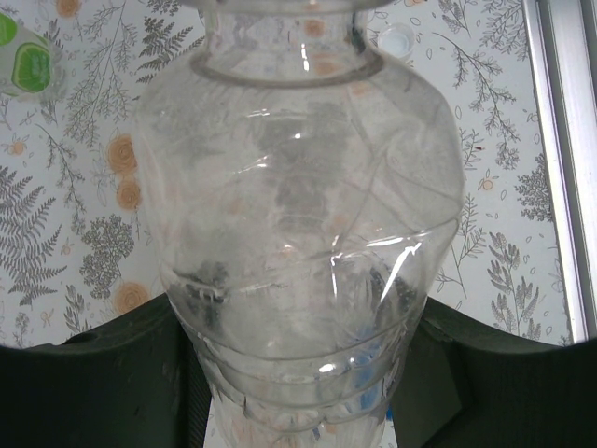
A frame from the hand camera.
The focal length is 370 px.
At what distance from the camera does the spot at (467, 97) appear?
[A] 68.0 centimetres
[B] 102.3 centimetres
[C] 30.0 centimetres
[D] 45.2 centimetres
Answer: C
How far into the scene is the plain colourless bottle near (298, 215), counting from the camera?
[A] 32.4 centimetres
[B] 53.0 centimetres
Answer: A
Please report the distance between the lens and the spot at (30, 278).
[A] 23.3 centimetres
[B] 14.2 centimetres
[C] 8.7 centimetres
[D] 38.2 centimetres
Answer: D
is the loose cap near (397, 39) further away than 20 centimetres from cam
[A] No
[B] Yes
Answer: B
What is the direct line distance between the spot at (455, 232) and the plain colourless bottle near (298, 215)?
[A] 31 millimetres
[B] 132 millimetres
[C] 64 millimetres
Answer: B
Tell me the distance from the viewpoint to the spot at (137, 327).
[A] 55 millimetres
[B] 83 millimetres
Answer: B
